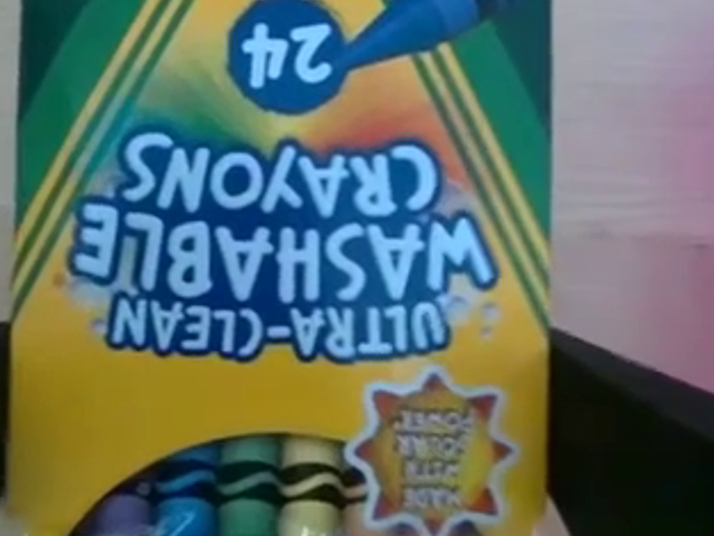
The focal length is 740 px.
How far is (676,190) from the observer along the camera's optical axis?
135mm

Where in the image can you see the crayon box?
(277, 279)

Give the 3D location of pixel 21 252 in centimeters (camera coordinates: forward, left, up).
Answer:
(8.8, 4.3, 0.2)

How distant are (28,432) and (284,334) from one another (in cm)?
3.5

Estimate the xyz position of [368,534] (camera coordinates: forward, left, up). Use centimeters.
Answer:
(9.7, -0.1, -3.4)

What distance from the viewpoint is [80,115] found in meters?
0.09

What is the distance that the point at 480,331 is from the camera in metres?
0.10

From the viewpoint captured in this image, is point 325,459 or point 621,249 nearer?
point 325,459

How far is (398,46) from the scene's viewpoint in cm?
10.0

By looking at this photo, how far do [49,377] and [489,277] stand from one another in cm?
5.8

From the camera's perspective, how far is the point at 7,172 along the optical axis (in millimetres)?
115

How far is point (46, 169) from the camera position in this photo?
89mm

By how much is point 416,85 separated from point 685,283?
0.207 feet

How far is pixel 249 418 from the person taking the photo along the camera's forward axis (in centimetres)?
9.4

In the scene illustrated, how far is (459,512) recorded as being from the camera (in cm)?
9.9

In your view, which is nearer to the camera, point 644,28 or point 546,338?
point 546,338

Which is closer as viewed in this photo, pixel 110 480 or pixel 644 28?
pixel 110 480

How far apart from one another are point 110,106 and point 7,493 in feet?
0.17
